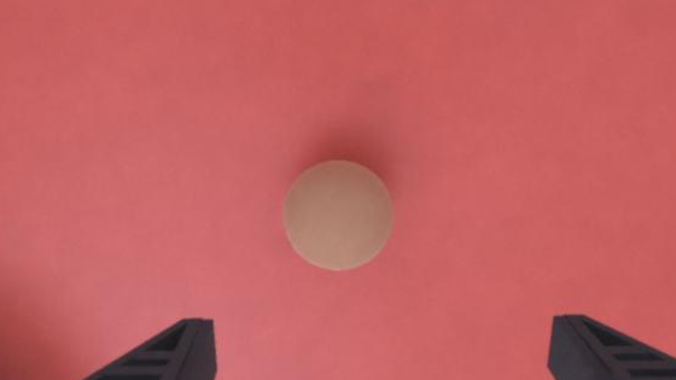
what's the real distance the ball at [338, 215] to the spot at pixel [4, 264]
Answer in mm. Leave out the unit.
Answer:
152
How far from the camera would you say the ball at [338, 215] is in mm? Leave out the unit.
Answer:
181
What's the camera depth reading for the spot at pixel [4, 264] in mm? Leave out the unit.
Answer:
232
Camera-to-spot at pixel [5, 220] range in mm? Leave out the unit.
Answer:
226
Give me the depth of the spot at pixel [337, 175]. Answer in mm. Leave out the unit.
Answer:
187
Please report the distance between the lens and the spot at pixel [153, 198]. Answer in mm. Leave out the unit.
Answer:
221
